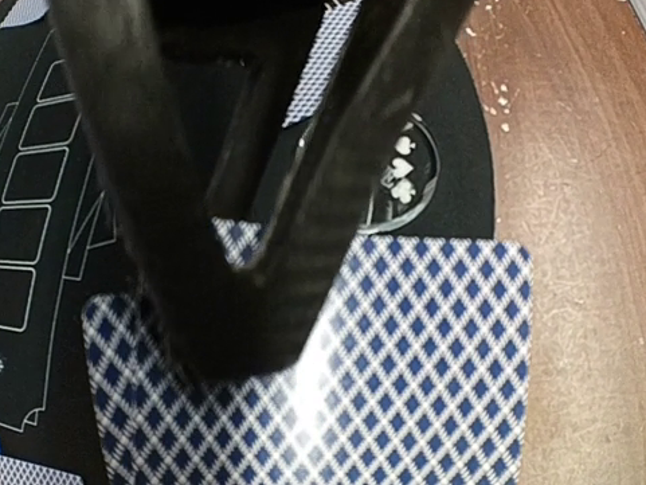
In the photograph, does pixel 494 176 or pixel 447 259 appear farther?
pixel 494 176

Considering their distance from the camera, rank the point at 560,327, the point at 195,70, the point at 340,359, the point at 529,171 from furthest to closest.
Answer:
1. the point at 195,70
2. the point at 529,171
3. the point at 560,327
4. the point at 340,359

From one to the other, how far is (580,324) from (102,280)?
0.208 meters

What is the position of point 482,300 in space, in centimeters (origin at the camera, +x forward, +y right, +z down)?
(6.3, 2.3, 0.8)

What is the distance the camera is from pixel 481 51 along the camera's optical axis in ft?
0.678

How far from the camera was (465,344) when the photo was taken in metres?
0.062

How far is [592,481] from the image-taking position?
0.137 meters

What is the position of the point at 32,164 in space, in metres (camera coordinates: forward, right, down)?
(0.225, -0.169, -0.046)

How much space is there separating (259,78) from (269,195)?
99 mm

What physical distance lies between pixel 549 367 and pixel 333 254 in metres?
0.138

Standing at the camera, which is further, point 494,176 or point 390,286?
point 494,176

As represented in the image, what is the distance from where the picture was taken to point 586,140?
18.3 cm

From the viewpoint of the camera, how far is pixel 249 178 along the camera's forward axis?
10.4 centimetres

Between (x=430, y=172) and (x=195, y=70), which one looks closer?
(x=430, y=172)

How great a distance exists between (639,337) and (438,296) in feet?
0.486

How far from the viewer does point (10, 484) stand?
0.162 metres

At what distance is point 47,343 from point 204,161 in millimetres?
117

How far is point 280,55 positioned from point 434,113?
0.110 meters

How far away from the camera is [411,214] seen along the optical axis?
177mm

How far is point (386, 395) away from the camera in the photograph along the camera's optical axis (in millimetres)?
60

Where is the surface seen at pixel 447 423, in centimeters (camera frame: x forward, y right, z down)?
(6.0, 1.8, 2.6)

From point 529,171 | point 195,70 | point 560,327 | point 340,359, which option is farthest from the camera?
point 195,70

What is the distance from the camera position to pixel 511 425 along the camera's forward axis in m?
0.061
